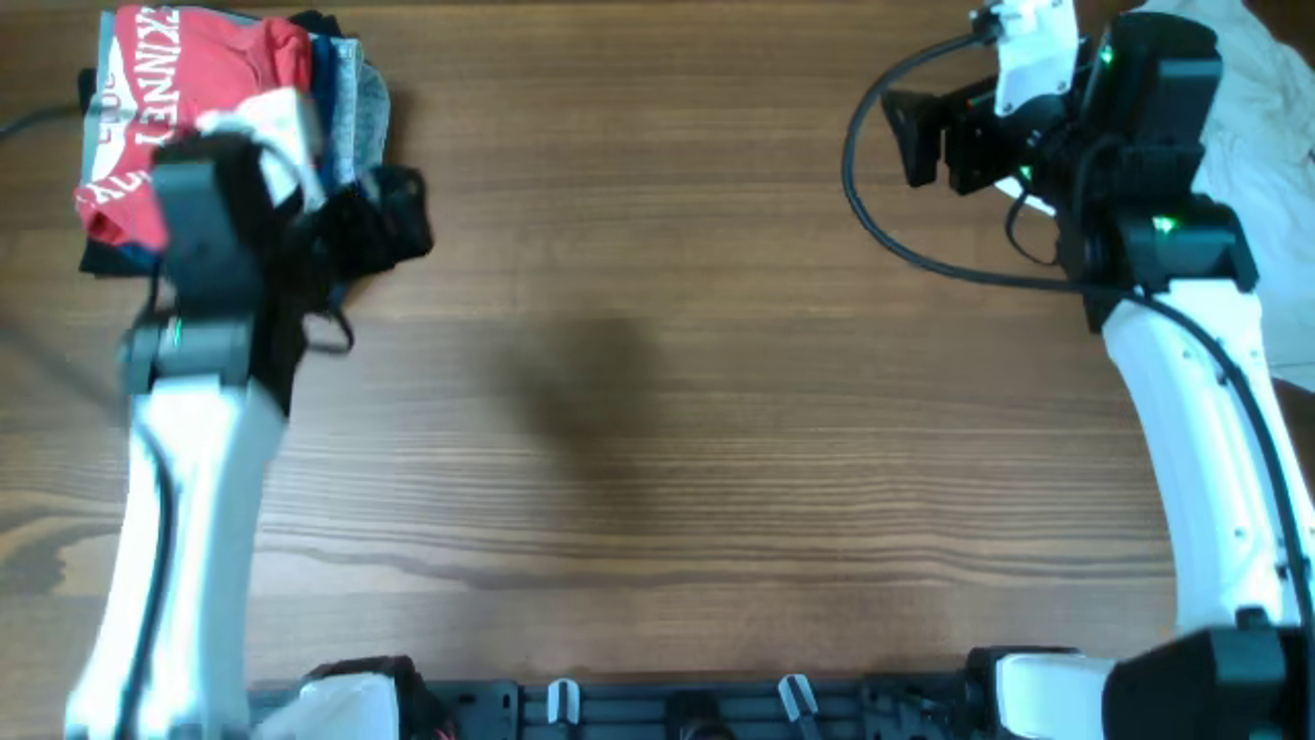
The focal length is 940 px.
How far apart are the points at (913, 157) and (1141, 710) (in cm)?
37.2
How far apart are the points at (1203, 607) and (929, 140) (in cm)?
34.8
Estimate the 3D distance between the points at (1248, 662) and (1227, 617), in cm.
2.4
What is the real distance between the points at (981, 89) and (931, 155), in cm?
5.2
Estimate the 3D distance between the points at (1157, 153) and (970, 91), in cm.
14.3
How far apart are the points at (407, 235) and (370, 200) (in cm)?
3.7
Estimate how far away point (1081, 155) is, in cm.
56.9
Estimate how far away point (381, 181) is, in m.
0.648
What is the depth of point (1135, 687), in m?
0.458
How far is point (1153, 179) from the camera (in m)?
0.531
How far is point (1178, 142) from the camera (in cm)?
51.7
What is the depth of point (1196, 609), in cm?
43.0
